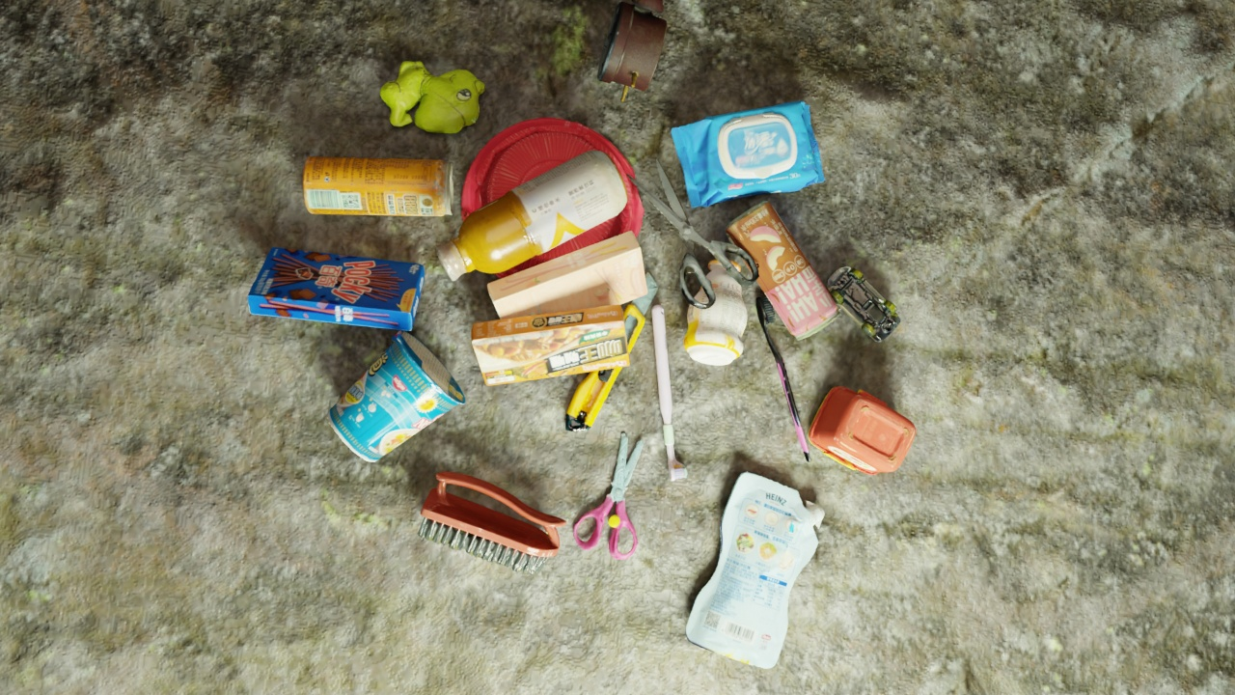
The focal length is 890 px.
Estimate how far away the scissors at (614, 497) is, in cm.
94.6
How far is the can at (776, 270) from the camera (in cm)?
94.9
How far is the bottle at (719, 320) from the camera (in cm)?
93.9
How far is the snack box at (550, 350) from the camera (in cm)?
90.5
